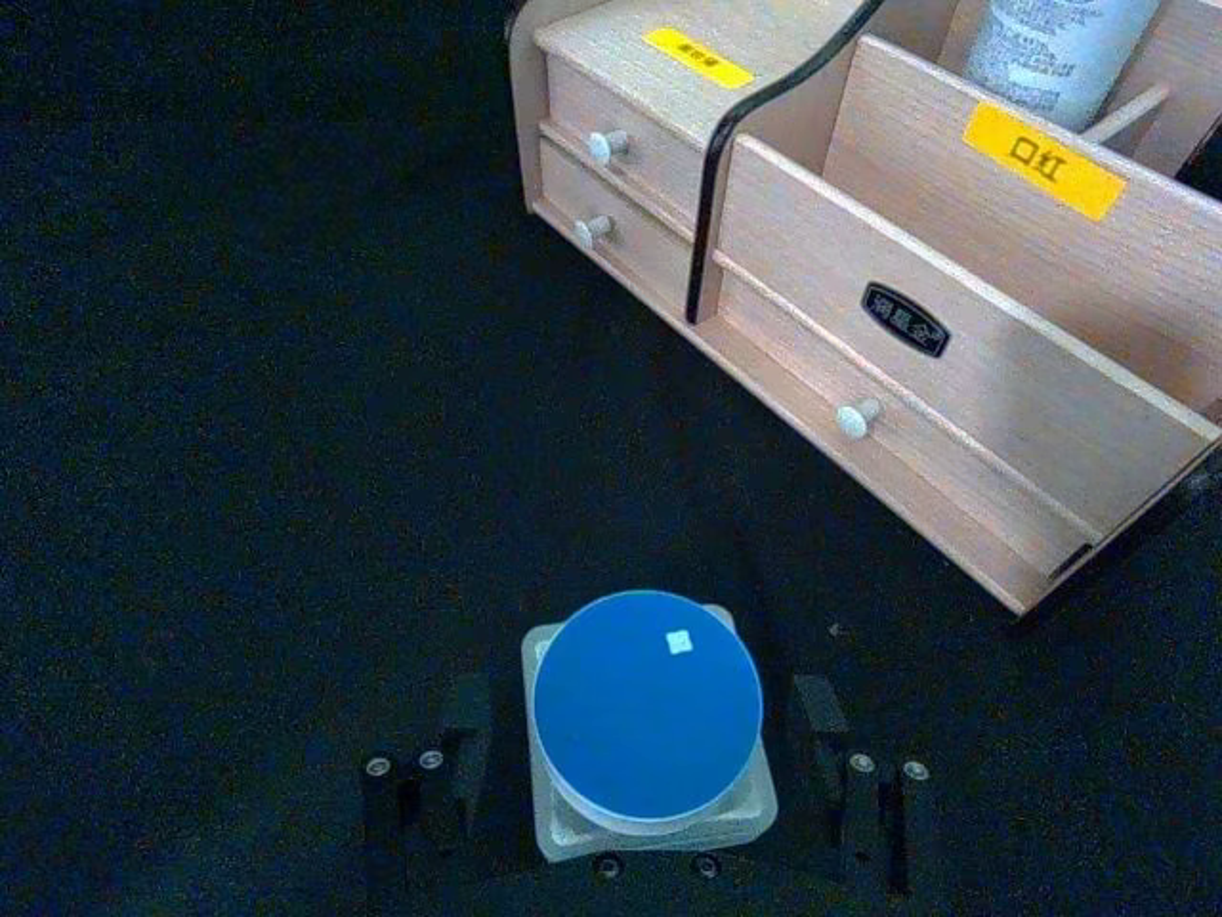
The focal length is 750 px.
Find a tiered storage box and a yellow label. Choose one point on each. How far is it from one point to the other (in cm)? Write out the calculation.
Tiered storage box: pixel (917, 268), depth ≈ 21.2 cm
Yellow label: pixel (1041, 157), depth ≈ 22.4 cm
Gap in the image plane ≈ 5.6 cm
Depth gap = 22.4 − 21.2 = 1.2 cm
Distance = √(gap in the image plane² + depth gap²) = √(5.6² + 1.2²) = 5.7 cm
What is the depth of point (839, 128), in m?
0.277
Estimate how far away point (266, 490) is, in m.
0.270
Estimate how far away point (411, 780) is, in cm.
13.2
